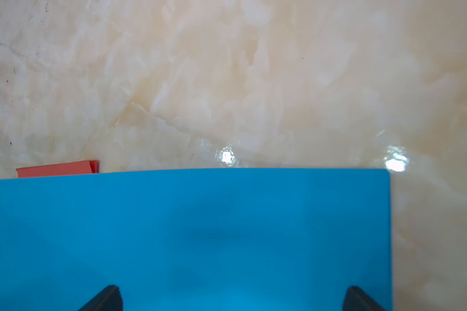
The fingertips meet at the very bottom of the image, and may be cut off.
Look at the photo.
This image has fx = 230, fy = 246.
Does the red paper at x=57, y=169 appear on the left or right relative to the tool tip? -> left
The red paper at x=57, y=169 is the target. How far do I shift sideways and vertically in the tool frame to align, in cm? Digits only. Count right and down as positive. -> (-19.7, 2.3)
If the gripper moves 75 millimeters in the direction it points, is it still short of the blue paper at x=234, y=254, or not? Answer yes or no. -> no
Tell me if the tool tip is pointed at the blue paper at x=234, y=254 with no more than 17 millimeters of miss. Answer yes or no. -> yes
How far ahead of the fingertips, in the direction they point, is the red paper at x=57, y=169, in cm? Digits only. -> 16.6
